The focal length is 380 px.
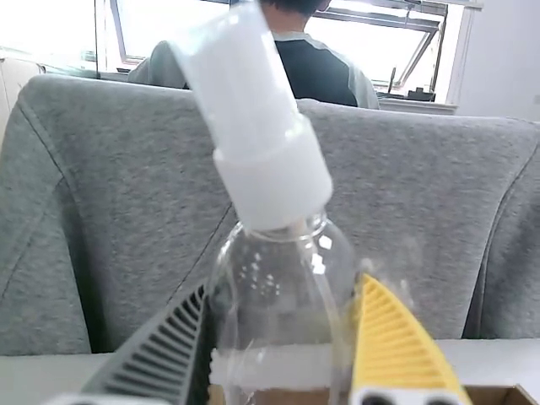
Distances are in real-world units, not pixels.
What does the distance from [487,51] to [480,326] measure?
2.366 m

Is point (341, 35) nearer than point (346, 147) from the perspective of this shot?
No

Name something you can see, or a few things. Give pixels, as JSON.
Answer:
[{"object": "clear bottle", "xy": [278, 288]}]

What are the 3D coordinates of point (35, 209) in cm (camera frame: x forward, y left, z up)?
(28.2, 17.4, -0.3)

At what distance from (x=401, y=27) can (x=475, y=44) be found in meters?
0.437

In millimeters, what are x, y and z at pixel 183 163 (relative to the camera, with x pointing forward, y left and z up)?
(289, 66, 32)

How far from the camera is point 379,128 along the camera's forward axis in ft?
0.944

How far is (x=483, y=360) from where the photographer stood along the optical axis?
30.4 centimetres

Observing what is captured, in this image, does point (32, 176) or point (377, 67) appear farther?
point (377, 67)

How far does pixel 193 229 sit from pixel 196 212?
15 mm

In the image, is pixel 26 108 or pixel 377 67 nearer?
pixel 26 108

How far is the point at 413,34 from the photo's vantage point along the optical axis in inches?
92.75

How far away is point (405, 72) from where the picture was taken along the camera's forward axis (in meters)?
2.418

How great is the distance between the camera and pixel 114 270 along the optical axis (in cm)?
30.7

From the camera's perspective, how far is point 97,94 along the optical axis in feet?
0.893

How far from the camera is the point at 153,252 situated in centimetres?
30.4

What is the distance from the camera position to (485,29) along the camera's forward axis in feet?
7.192

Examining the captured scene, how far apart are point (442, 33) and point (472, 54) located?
233mm
